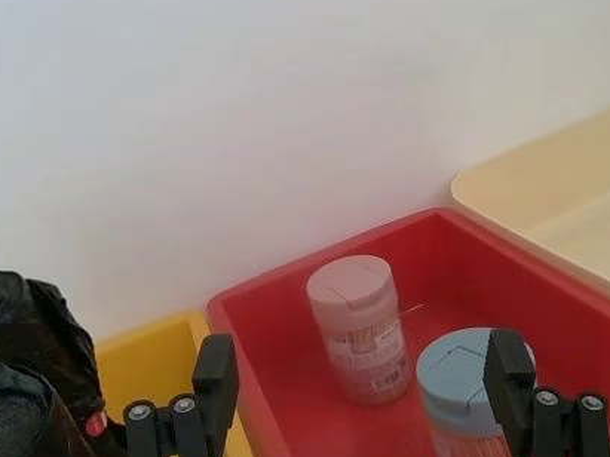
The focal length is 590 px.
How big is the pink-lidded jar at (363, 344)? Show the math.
Real size ≈ 9.1 cm
Edge pixels: (344, 259), (377, 402)
Apparent size = √((377 − 344)² + (402 − 259)²) = 147 px
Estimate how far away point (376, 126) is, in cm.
41.1
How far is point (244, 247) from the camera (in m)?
0.400
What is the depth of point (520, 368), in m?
0.161
